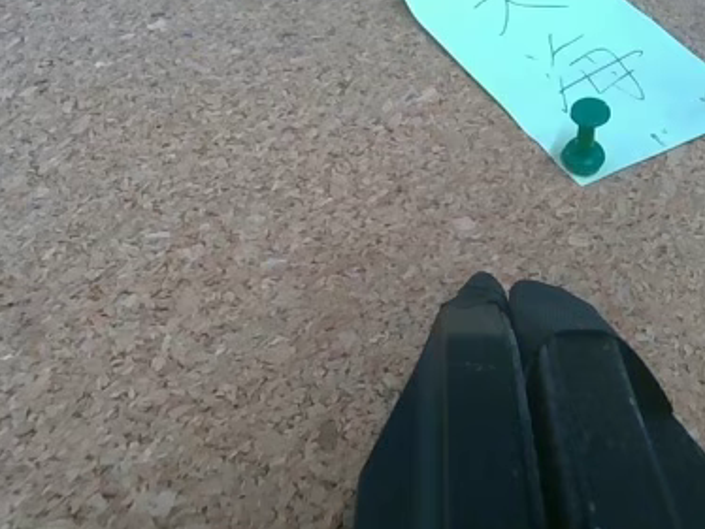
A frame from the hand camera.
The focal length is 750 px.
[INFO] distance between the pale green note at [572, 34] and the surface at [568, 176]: 0.05 metres
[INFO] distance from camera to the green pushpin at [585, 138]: 0.13 metres
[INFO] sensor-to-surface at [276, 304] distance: 0.11 metres
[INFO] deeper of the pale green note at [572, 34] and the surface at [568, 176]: the pale green note at [572, 34]
